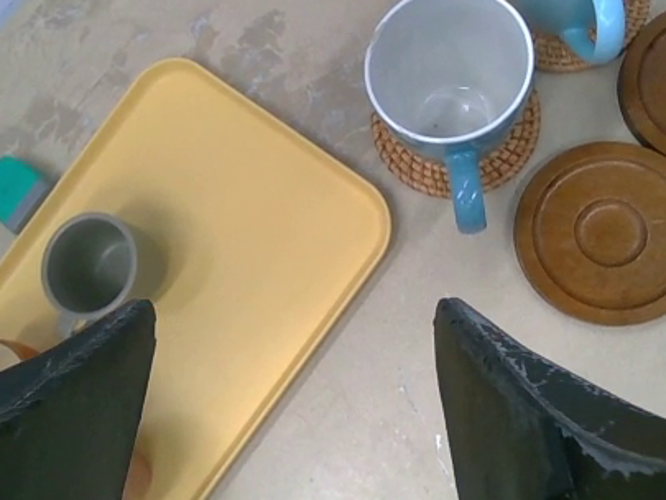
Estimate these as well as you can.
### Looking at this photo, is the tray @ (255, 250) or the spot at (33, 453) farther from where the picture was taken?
the tray @ (255, 250)

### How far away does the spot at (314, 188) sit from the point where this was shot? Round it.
17 inches

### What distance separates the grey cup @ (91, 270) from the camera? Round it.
17 inches

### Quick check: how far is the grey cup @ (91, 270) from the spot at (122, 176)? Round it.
3 inches

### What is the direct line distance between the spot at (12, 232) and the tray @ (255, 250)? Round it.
7 inches

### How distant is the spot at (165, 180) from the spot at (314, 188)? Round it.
4 inches

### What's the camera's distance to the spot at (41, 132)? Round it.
19 inches

